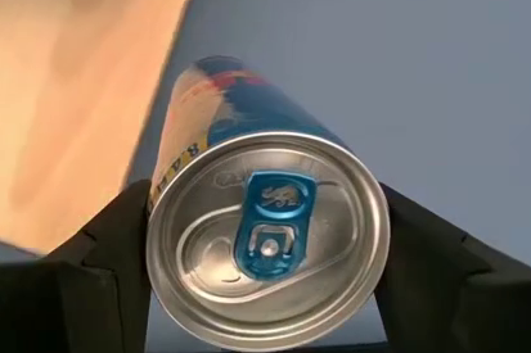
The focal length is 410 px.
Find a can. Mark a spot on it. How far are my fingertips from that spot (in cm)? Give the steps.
Where the fingertips would meet: at (268, 200), depth ≈ 10.9 cm
Can: at (268, 232), depth ≈ 8.2 cm
Forward = object depth - fingertip depth = 8.2 - 10.9 = -2.7 cm
Right of the fingertips ≈ -0.3 cm
Down from the fingertips ≈ 0.2 cm
Total distance = √(forward² + right² + down²) = √((-2.7)² + (-0.3)² + 0.2²) = 2.7 cm
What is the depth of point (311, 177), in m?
0.08
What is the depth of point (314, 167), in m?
0.08
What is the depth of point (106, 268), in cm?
6.3
